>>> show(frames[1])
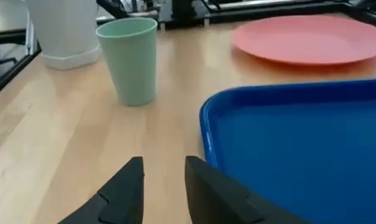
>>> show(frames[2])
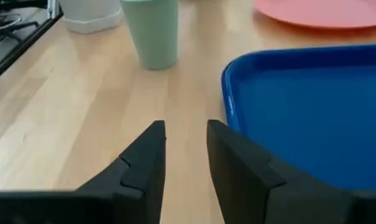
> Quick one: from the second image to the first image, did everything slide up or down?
down
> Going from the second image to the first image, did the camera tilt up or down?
up
